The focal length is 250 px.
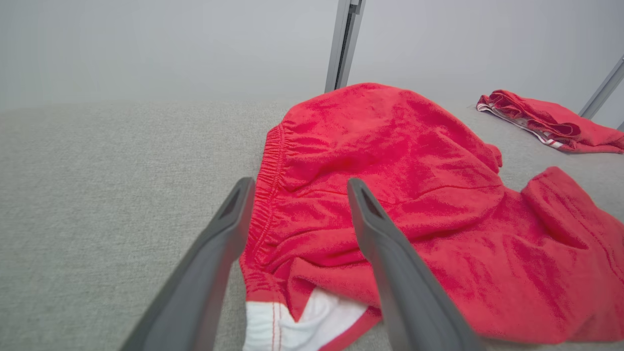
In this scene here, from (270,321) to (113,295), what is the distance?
102mm

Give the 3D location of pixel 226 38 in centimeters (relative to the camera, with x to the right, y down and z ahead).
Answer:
(-20.7, -33.2, 57.7)

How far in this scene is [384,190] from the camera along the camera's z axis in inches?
8.28

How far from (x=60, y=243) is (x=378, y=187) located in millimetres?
240

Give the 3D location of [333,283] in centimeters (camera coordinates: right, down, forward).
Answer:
(1.2, 6.1, 14.2)

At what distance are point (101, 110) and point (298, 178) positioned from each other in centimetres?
32.0

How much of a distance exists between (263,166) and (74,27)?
644 mm

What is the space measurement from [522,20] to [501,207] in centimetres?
82.8

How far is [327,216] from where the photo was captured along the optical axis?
0.180m

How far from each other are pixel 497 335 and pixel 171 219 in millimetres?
228

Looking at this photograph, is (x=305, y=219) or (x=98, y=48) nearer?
(x=305, y=219)

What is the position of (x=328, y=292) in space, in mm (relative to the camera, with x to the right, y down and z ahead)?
(10, 68, 144)

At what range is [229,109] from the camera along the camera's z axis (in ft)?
1.187

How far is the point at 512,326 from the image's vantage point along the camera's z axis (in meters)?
0.141

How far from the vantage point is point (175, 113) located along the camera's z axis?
33.3 centimetres

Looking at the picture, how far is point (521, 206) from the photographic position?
20.9 centimetres

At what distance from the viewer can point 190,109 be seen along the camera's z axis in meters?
0.347

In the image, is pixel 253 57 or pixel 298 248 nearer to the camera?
pixel 298 248

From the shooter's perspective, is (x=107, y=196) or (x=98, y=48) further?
(x=98, y=48)

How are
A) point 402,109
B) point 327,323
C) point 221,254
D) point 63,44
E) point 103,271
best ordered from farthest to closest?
point 63,44 > point 402,109 > point 103,271 > point 327,323 > point 221,254

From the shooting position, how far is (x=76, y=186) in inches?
8.08

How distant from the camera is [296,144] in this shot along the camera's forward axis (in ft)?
0.750

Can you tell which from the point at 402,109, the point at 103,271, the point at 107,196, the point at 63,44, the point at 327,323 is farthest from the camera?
the point at 63,44
